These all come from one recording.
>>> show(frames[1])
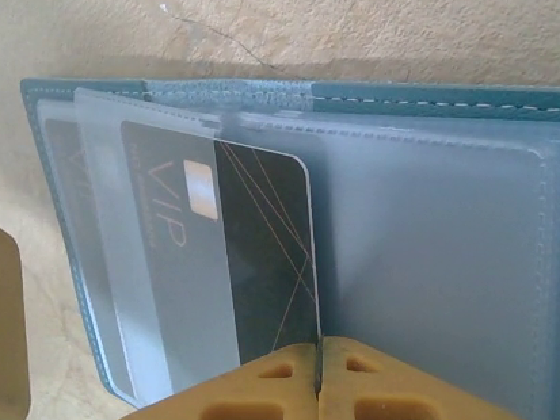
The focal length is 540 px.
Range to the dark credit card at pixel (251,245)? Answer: around 0.103 meters
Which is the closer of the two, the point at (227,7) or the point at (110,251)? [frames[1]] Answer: the point at (227,7)
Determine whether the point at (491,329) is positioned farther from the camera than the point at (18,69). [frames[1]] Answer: no
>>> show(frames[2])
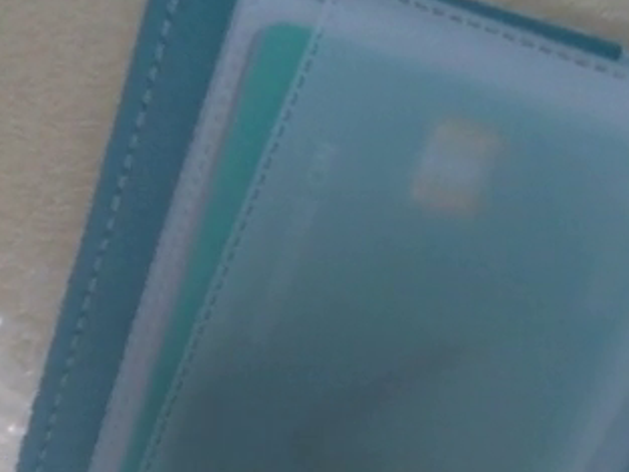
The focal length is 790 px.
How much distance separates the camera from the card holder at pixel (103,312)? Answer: around 0.111 meters
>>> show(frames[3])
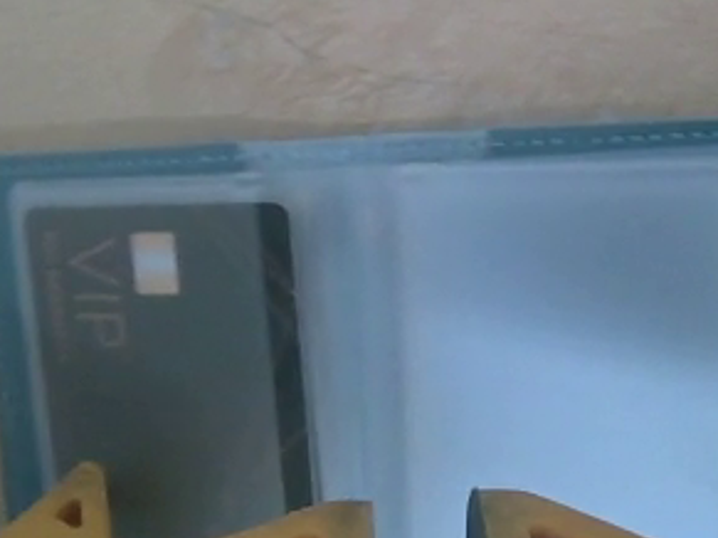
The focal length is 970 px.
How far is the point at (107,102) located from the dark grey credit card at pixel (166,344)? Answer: around 0.046 meters
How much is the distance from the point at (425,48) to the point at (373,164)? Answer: around 0.021 meters
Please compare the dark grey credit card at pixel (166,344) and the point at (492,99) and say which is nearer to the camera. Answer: the point at (492,99)
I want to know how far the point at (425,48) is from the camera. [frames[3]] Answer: around 0.157 meters
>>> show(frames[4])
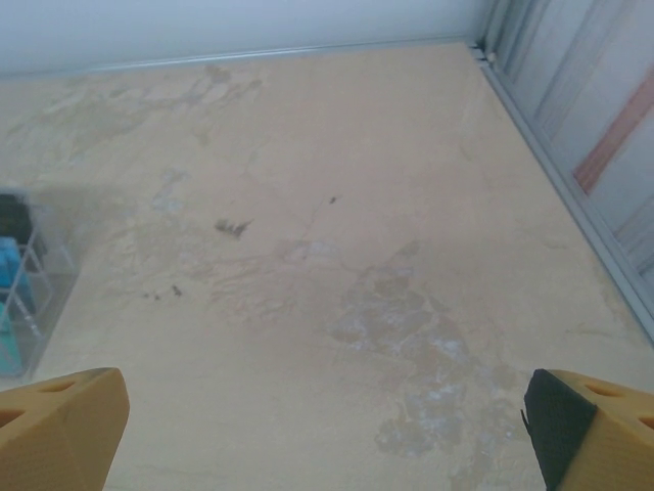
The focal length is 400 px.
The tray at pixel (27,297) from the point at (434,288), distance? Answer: around 0.314 meters
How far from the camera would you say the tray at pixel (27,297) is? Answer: around 0.294 meters
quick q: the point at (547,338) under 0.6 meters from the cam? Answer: yes
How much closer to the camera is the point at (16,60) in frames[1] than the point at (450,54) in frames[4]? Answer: 0.371 meters
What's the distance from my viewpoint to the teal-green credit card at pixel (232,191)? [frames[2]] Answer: around 0.106 meters
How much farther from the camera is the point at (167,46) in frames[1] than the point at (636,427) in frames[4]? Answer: 0.047 meters
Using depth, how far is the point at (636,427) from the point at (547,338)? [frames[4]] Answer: around 0.276 meters
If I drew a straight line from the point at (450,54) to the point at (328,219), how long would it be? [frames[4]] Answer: around 0.318 meters
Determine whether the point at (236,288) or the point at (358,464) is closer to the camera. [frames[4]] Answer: the point at (358,464)
